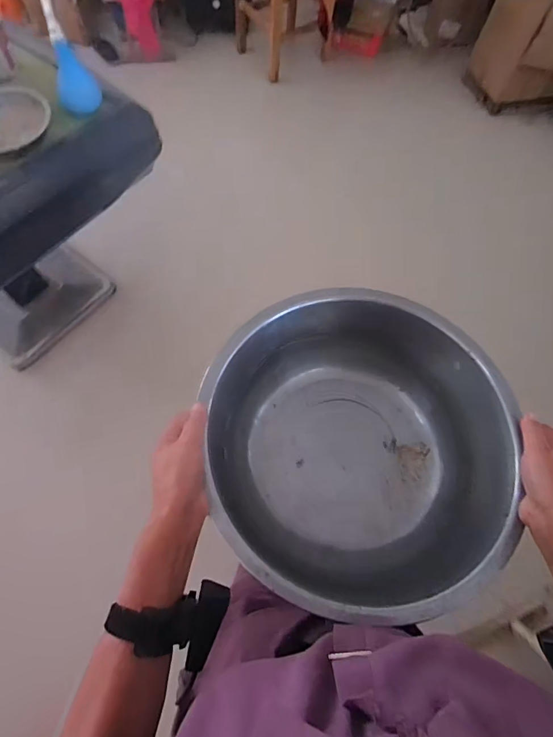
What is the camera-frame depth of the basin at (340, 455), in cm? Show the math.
Opposite edges: (359, 287), (359, 623)
Physical size across the view ≈ 43.1 cm
Apparent size = 623 − 287 = 336 px
Focal length ≈ 410 px
Depth = focal length × physical size / apparent size = 410 × 43.1 / 336 = 52.6 cm
